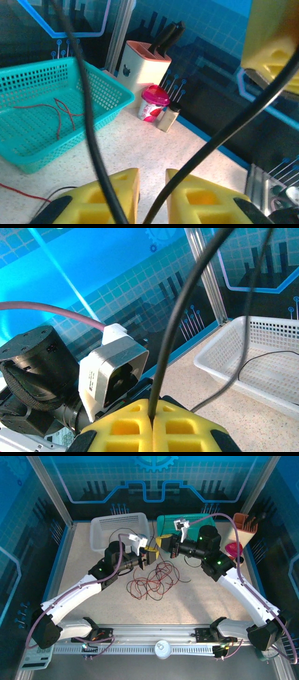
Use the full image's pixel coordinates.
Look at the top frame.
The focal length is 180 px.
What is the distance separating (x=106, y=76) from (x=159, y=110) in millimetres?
202

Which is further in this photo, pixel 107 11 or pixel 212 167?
pixel 107 11

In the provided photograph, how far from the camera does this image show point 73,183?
1.282ft

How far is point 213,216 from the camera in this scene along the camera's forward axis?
0.058 metres

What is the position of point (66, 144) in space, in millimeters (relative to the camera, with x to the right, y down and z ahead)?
(-177, 69, 386)

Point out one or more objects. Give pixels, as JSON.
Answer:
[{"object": "teal mesh plastic basket", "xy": [42, 70]}, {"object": "red wire", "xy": [60, 123]}]

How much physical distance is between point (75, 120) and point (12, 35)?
0.274m

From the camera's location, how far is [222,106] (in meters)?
0.668

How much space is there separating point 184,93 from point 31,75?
20.43 inches

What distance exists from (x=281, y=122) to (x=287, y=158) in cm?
13.4

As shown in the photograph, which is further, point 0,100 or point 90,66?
point 90,66

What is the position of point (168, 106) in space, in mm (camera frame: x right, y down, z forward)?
(63, -18, 594)

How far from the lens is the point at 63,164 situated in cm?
41.3

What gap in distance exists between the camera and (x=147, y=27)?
0.710m

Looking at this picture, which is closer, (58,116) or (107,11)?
(58,116)

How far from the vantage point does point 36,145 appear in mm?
421

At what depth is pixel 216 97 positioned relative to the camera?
26.35 inches

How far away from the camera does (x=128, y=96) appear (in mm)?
544
